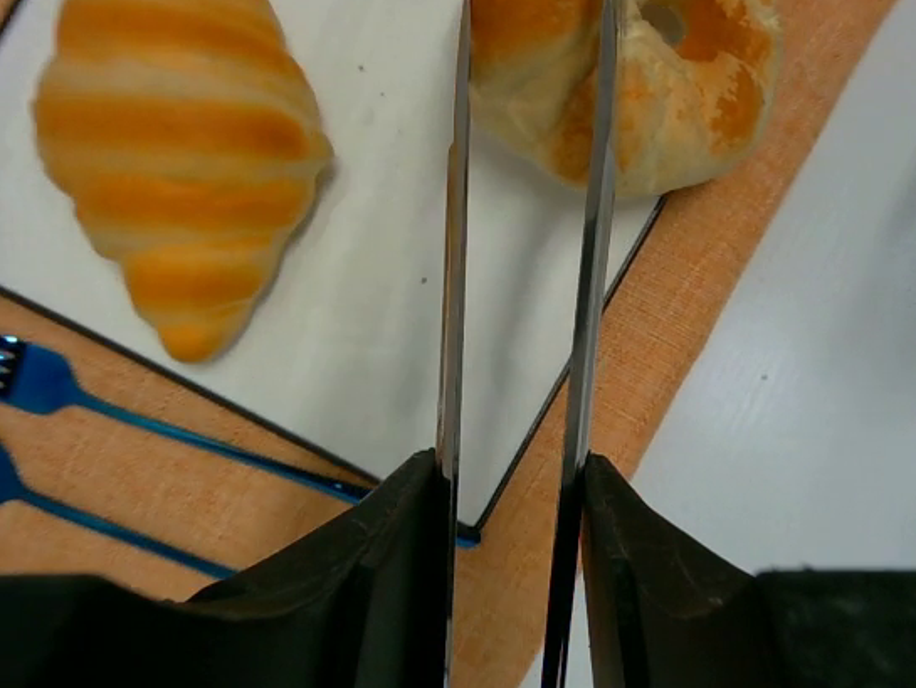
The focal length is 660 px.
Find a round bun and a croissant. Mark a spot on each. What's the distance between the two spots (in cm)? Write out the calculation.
Round bun: at (696, 86), depth ≈ 19.5 cm
Croissant: at (185, 145), depth ≈ 18.5 cm
Offset across the image ≈ 14.9 cm
Depth offset = 19.5 - 18.5 = 1.0 cm
Straight-line distance = √(offset across the image² + depth offset²) = √(14.9² + 1.0²) = 14.9 cm
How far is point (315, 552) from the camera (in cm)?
8.9
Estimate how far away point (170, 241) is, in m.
0.196
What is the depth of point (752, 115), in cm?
20.1
